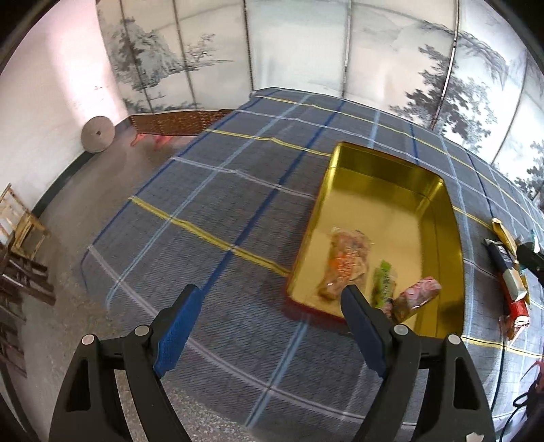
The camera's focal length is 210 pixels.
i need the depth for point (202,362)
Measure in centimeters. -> 16 centimeters
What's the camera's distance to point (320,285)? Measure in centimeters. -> 20 centimeters
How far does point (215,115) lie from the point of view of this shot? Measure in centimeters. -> 124 centimeters
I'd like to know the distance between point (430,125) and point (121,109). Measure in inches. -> 126 inches
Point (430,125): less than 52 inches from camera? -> yes
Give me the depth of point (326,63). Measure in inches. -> 30 inches
